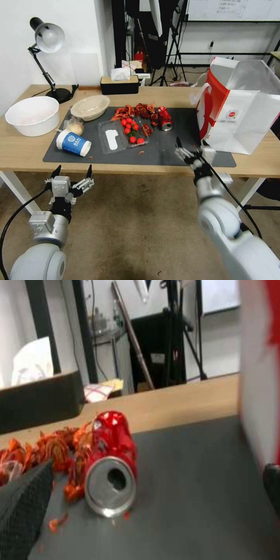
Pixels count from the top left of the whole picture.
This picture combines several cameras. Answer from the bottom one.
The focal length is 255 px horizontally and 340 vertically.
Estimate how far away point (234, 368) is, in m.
2.60
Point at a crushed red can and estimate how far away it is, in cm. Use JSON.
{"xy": [112, 464], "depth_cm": 25.7}
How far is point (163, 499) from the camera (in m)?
0.28
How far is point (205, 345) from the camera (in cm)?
252.3
